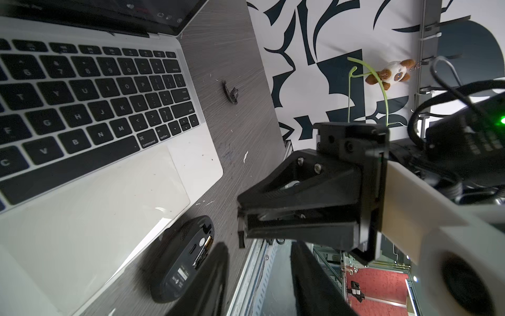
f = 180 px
> how far till the fingertips are even with the keyboard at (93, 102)
Answer in cm.
roughly 10 cm
> how much to nudge the hand left or right for the keyboard
Answer in cm.
left 15 cm
> What forward advance puts the fingertips level with the laptop? Answer in cm.
roughly 9 cm
> Sideways and up-down adjustment to point the claw at the laptop? Answer in cm.
left 14 cm; up 0 cm
> According to the camera on the gripper, do we move up or down to point at the keyboard?
up
